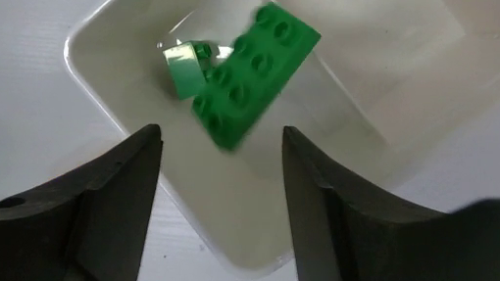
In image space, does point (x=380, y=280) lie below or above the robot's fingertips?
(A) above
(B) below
(B) below
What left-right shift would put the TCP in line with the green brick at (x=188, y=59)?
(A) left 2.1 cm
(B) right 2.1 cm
(A) left 2.1 cm
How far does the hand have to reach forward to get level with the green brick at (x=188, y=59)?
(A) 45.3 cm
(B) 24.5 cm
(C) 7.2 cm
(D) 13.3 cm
(C) 7.2 cm
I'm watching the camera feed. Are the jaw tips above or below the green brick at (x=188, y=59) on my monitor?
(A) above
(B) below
(B) below
